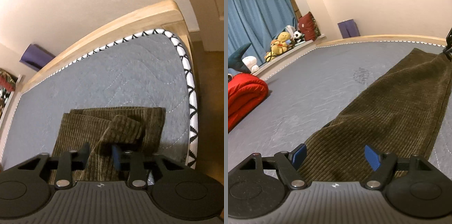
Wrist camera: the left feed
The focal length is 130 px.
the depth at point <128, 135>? Roughly 15.0 centimetres from the viewpoint.
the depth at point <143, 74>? Roughly 24.8 centimetres from the viewpoint.
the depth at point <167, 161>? Roughly 8.1 centimetres from the viewpoint.
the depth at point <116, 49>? Roughly 34.7 centimetres from the viewpoint.
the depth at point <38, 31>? Roughly 74.8 centimetres from the viewpoint.
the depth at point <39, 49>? Roughly 91.7 centimetres from the viewpoint.
